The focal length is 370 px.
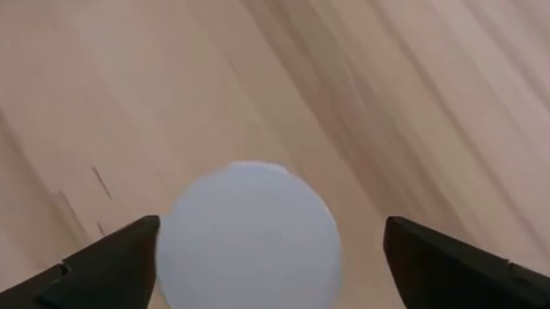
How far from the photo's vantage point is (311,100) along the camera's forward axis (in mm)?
169

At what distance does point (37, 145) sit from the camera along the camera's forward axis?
0.15 m

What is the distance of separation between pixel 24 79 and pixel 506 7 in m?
0.23

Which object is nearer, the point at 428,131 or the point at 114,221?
the point at 114,221

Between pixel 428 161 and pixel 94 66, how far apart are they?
0.15 meters

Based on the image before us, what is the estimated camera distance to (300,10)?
17.5 cm

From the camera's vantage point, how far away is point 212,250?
0.09 metres

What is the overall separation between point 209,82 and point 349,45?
6.6 cm

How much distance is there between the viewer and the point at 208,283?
87 mm

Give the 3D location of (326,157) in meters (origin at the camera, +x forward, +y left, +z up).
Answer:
(0.166, -0.022, -0.002)

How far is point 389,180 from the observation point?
0.549 ft

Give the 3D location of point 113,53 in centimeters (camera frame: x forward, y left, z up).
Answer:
(16.2, 7.2, 4.5)

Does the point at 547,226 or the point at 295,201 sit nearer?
the point at 295,201

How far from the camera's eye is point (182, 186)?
0.512 ft

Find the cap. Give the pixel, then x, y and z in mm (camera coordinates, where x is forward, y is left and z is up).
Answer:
[251, 252], at (89, 6, -23)

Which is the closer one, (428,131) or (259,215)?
(259,215)

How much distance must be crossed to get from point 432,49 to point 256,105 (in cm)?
8.6

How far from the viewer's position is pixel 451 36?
18.2 cm
